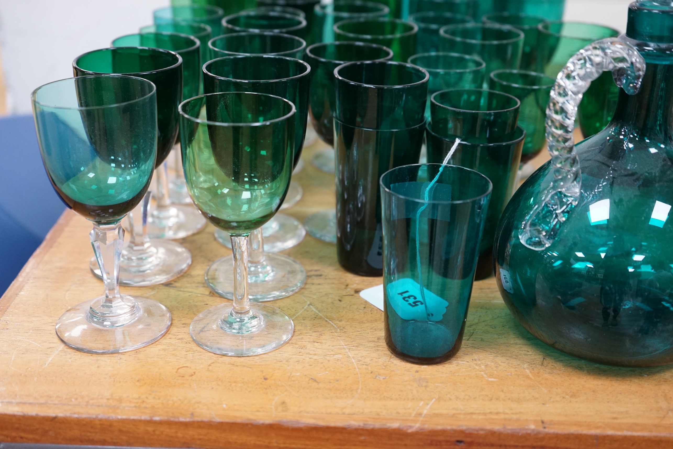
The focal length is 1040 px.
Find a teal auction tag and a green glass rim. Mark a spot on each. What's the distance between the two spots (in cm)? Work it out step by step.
Teal auction tag: pixel (415, 301), depth: about 51.6 cm
Green glass rim: pixel (93, 107), depth: about 49.6 cm
Gap across the image: about 18.0 cm
Depth gap = 51.6 - 49.6 = 2.0 cm
Distance = sqrt(gap across the image^2 + depth gap^2) = sqrt(18.0^2 + 2.0^2) = 18.1 cm
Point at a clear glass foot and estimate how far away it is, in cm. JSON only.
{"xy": [113, 326], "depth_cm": 54.7}
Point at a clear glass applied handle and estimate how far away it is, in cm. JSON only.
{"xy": [565, 126], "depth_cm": 47.9}
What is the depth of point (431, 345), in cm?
51.8
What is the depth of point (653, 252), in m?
0.483
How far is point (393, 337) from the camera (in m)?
0.524
